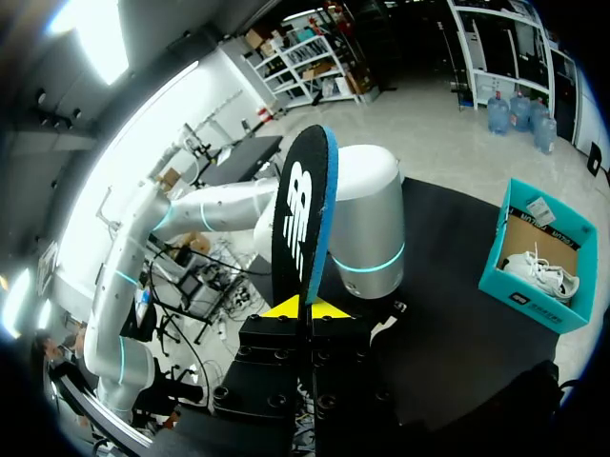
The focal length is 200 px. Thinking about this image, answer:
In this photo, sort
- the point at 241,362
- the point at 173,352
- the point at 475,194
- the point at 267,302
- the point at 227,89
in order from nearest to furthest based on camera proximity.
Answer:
the point at 241,362, the point at 267,302, the point at 475,194, the point at 173,352, the point at 227,89

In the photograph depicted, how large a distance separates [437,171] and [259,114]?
447.6 centimetres

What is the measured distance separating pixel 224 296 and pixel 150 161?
11.405 ft

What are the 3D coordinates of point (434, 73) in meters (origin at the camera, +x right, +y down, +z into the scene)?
(2.473, -2.929, 2.482)

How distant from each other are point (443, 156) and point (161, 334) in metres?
4.011

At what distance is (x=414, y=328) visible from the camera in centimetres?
42.7

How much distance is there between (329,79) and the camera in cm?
307.2

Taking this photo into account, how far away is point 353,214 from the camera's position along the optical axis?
173mm

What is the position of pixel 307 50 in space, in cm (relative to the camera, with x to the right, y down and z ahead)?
(1.2, -298.9, 251.4)

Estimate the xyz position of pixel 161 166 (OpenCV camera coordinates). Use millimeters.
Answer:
(-1023, -413, 1112)

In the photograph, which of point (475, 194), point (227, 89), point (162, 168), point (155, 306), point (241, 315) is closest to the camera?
point (162, 168)

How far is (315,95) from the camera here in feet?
12.182

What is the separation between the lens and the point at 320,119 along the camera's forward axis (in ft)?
10.654

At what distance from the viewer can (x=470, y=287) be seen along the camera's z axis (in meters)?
0.396

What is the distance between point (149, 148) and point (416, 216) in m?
4.705

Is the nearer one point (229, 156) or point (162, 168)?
point (162, 168)

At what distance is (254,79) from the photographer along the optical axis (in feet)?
12.480

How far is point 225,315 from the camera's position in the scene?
69.87 inches

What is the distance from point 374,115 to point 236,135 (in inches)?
129.90

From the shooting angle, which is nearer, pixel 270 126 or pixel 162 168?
pixel 162 168

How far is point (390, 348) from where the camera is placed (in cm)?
42.8

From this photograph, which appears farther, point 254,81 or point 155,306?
point 254,81

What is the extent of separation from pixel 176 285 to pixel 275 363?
6.946 ft
